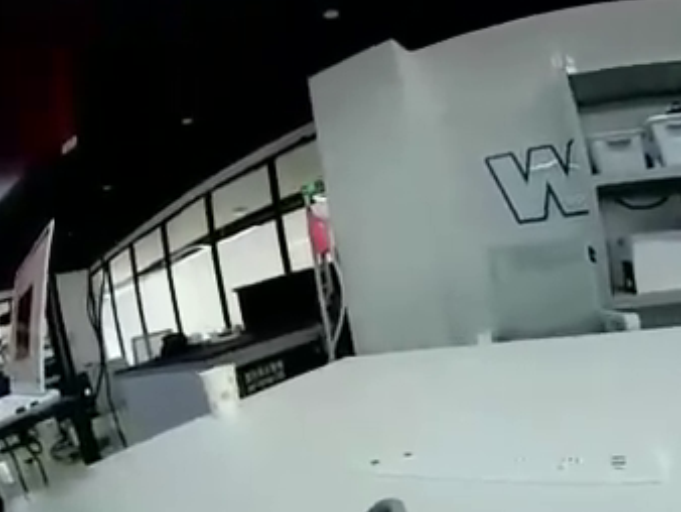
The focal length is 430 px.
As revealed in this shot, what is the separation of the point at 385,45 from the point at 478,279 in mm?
1705

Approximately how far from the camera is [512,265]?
1.747 m

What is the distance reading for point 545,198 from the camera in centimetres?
234.3

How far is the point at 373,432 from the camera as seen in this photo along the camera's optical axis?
1.550 ft

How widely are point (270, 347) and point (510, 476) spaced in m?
2.314

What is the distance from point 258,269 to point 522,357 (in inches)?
148.45

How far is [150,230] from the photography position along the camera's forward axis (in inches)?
211.34

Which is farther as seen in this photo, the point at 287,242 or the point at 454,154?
the point at 287,242

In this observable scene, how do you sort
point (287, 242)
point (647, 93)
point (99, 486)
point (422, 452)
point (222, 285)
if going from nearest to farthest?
point (422, 452), point (99, 486), point (647, 93), point (287, 242), point (222, 285)

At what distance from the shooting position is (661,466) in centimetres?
22.2

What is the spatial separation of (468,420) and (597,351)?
342 millimetres

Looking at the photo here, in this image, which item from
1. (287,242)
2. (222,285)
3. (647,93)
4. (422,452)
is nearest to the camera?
(422,452)

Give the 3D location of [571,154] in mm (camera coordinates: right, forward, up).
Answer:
(1329, 2241, 682)

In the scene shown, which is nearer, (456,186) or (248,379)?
(248,379)

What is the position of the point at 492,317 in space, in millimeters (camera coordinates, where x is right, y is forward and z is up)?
(945, 2509, -365)

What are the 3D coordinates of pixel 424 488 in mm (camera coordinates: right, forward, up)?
(66, 302, -188)

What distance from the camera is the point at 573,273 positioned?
5.302ft

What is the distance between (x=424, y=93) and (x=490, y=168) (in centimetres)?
68.8

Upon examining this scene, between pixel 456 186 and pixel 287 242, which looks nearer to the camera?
pixel 456 186

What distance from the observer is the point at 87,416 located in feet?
1.994

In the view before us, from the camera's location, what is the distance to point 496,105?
2484 millimetres

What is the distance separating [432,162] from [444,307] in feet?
2.996

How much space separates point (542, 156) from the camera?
2.342 m
